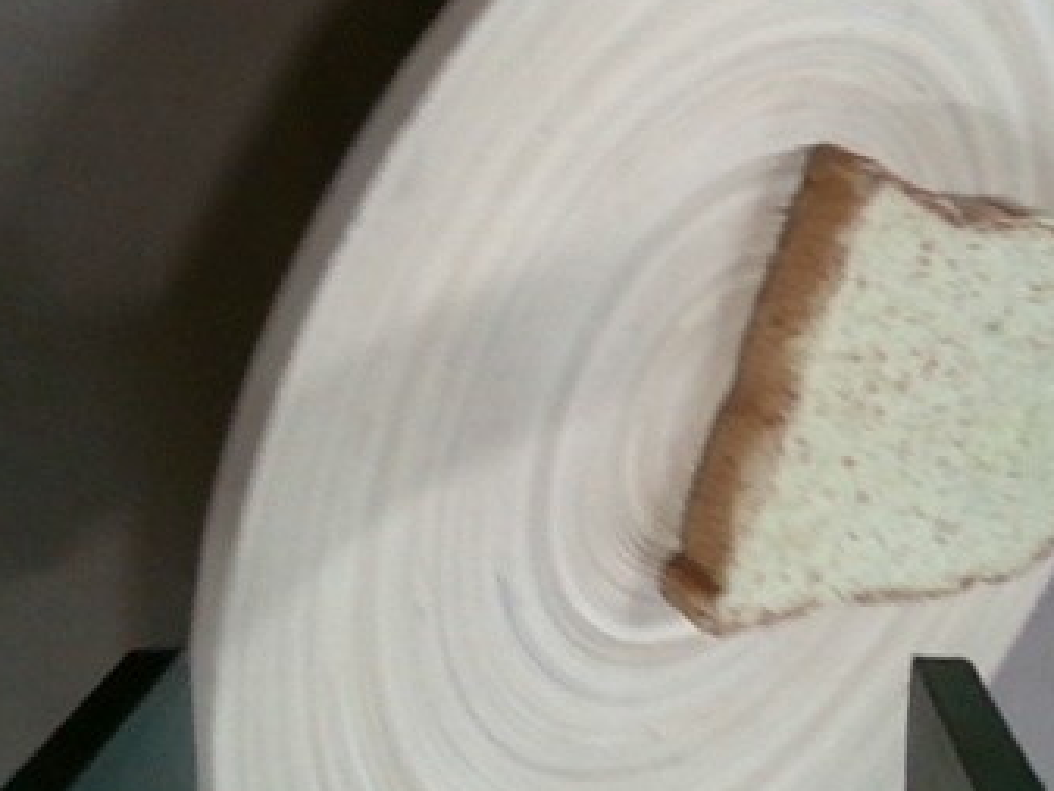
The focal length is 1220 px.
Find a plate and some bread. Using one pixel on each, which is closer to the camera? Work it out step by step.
Plate: pixel (495, 786), depth ≈ 26.5 cm
Bread: pixel (933, 389), depth ≈ 30.8 cm
Depths: 26.5 < 30.8
Closer to the camera: plate
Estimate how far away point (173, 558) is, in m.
0.216
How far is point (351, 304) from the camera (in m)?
0.172
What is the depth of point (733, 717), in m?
0.327
